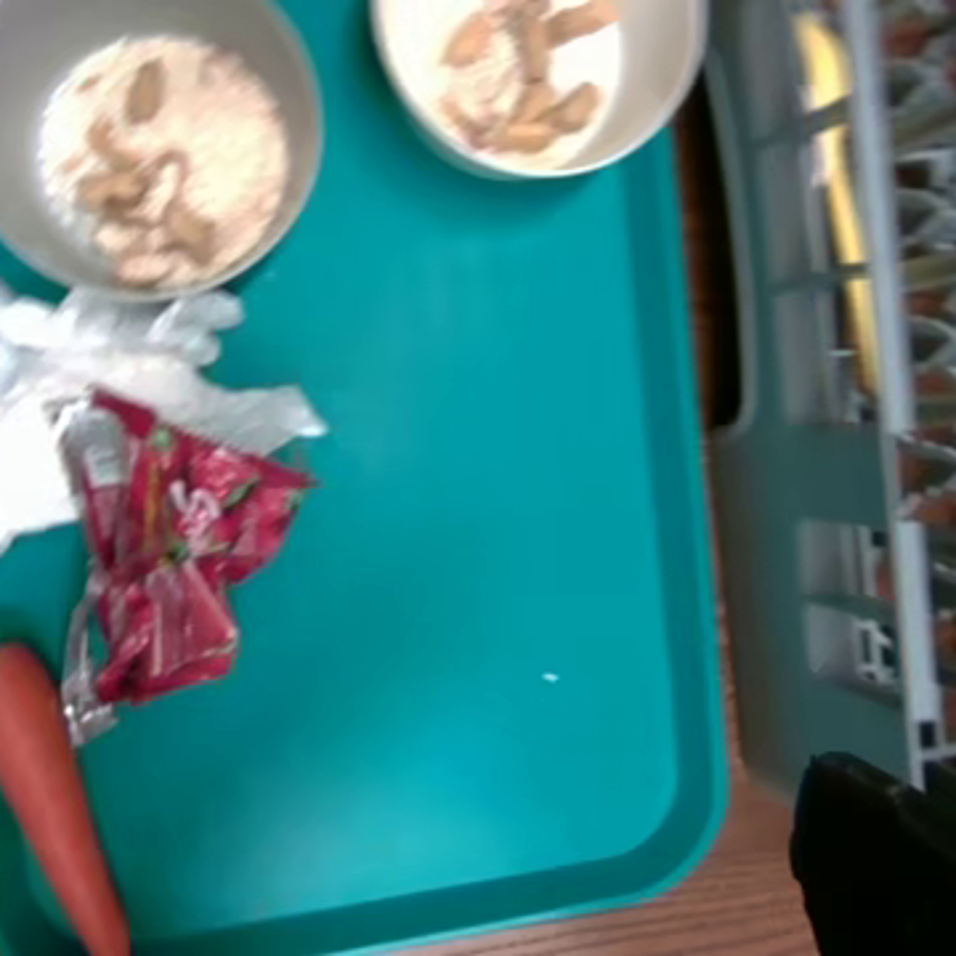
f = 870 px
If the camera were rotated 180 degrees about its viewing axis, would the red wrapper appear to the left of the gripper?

no

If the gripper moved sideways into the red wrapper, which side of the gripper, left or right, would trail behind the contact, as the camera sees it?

right

